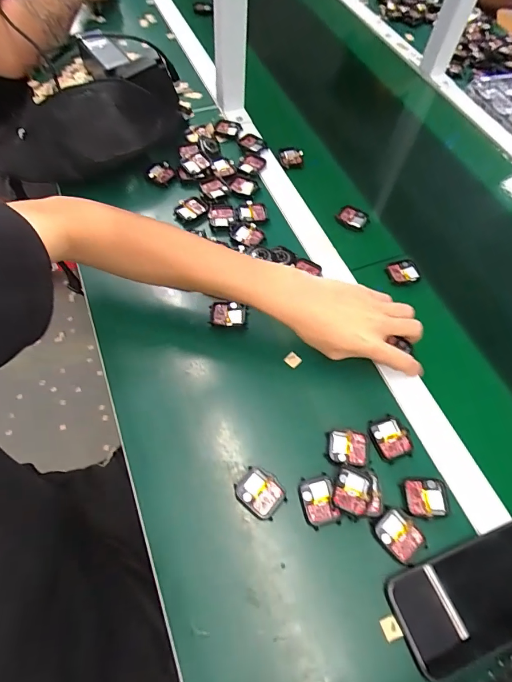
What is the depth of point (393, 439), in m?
0.418
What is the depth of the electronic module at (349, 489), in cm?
38.7
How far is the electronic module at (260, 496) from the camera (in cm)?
39.0
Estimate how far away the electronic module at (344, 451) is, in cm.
41.4
